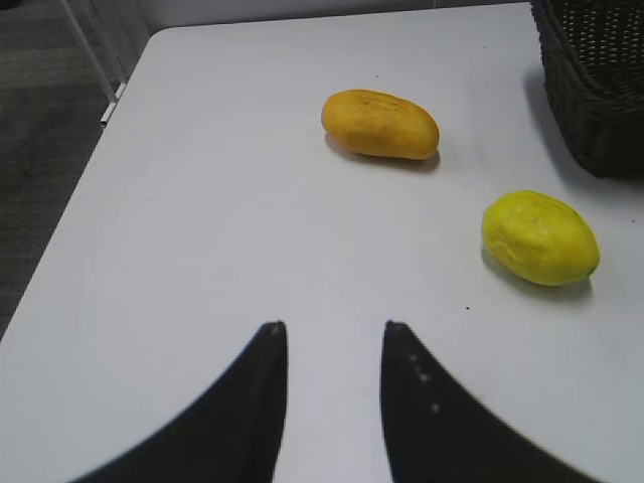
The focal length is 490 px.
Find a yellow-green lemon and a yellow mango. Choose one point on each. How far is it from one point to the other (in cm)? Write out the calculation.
Yellow-green lemon: at (540, 237), depth: about 32.5 cm
Yellow mango: at (380, 125), depth: about 41.6 cm
Difference in the image plane: about 13.1 cm
Depth difference = 41.6 - 32.5 = 9.1 cm
Distance = sqrt(difference in the image plane^2 + depth difference^2) = sqrt(13.1^2 + 9.1^2) = 16.0 cm
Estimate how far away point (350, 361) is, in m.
0.33
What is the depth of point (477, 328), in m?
0.34
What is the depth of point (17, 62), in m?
2.01
